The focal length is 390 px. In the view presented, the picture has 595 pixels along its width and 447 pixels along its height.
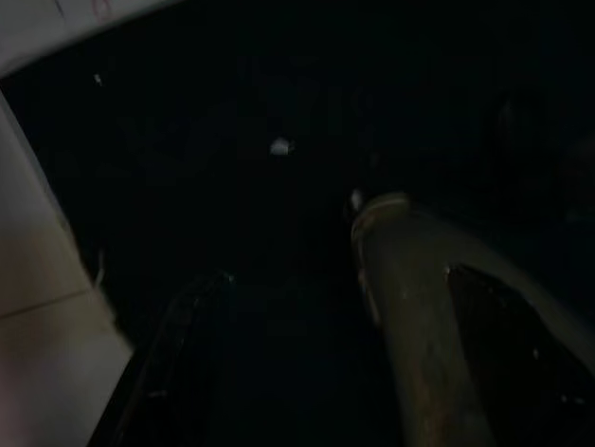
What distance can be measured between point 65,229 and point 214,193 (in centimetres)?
21.2

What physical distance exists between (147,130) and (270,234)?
225 mm

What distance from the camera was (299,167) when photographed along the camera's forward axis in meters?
0.537

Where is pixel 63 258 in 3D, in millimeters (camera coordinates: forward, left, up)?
(534, 324, -48)

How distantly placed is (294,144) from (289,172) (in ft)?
0.128

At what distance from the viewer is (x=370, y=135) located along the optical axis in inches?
21.23

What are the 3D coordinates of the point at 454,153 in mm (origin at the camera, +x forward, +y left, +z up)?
(541, -221, 99)

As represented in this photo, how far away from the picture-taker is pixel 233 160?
540mm

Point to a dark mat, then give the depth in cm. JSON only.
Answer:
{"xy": [279, 110], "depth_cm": 54.0}

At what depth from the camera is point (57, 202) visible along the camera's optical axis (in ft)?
1.756

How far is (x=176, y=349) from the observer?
0.073 metres

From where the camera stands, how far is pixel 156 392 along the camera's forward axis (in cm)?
6.6

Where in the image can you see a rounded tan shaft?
(421, 318)

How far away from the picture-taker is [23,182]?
0.528 meters

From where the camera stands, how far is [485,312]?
0.290ft

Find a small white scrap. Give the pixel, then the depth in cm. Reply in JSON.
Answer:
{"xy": [281, 145], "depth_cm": 53.9}

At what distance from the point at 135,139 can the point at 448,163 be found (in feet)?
1.444
